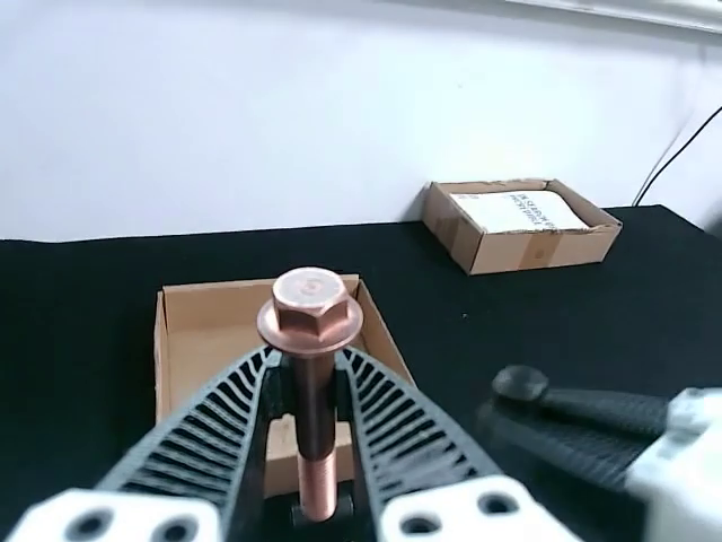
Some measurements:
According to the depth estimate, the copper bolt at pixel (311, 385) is 116 mm from the camera.
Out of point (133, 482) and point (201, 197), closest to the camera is point (133, 482).
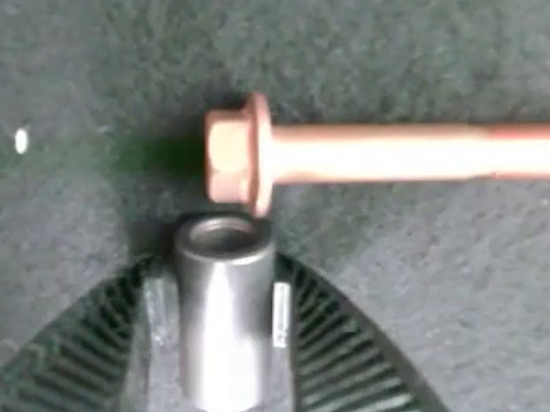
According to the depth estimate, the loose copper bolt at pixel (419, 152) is 127 mm from the camera.
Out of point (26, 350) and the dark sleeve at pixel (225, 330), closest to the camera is point (26, 350).
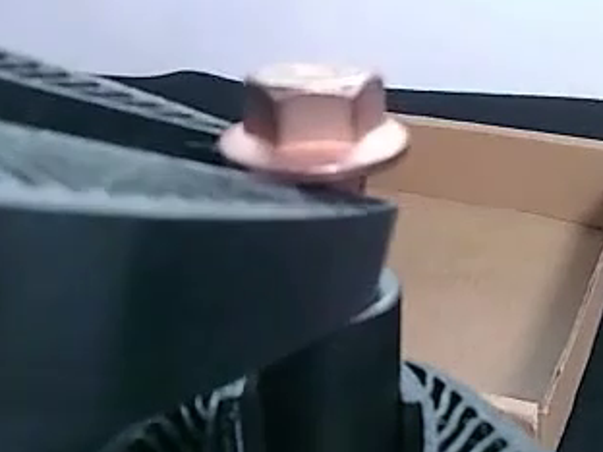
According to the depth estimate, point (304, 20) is 506 mm from the camera.
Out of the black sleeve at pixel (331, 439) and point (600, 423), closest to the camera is the black sleeve at pixel (331, 439).
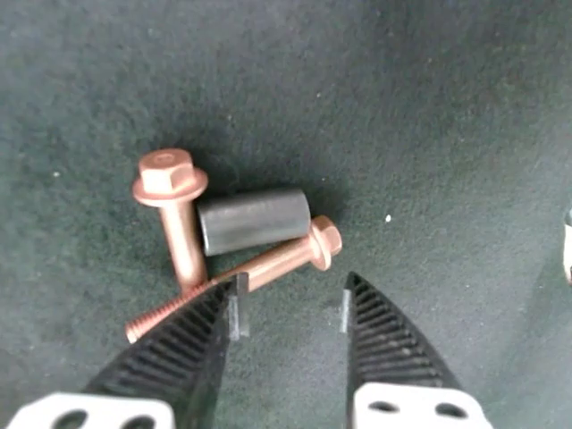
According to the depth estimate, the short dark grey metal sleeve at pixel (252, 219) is 137 mm from the camera.
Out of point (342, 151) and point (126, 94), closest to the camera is point (126, 94).
